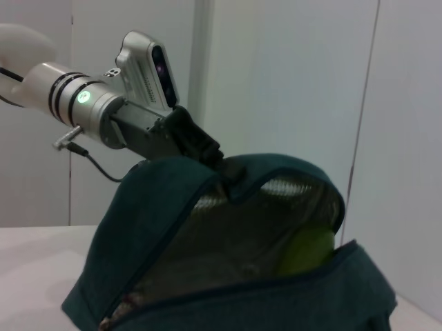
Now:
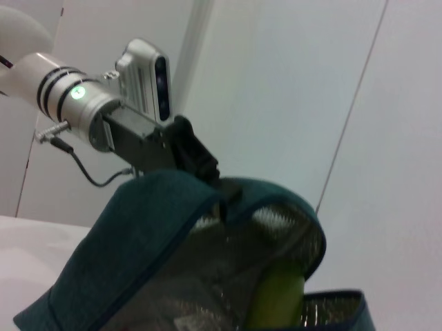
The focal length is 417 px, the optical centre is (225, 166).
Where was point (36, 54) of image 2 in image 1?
[43, 64]
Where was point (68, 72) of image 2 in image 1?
[73, 78]
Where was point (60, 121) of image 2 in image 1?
[73, 126]
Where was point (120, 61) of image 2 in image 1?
[119, 57]
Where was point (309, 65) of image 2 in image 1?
[314, 24]
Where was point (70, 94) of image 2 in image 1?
[77, 99]
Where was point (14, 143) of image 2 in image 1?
[52, 152]
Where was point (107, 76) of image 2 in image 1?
[109, 75]
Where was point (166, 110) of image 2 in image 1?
[172, 97]
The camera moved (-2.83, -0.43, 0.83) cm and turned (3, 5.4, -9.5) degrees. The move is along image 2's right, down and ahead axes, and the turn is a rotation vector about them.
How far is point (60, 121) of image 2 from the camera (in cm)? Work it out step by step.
Same point in image 1: (73, 126)
Lens distortion: small
Without the rotation = (73, 126) rotated by (-3, -5.4, 9.5) degrees = (35, 118)
Shift in x = 35 − 60 = -25 px
Pixels from centre = 35 − 225 = -190 px
Depth = (focal length × move right − pixels from centre × move ahead) / shift = (417 × (-2.83) − (-190) × 0.83) / (-25) = (-1180.11 − (-157.7)) / (-25) = -1022.41 / (-25) = 40.9 cm
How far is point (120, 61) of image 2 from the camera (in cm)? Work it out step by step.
Same point in image 1: (119, 57)
Lens distortion: small
Without the rotation = (119, 57) rotated by (-3, -5.4, 9.5) degrees = (96, 58)
Shift in x = 96 − 120 = -24 px
Pixels from centre = 96 − 225 = -129 px
Depth = (focal length × move right − pixels from centre × move ahead) / shift = (417 × (-2.83) − (-129) × 0.83) / (-24) = (-1180.11 − (-107.07)) / (-24) = -1073.04 / (-24) = 44.7 cm
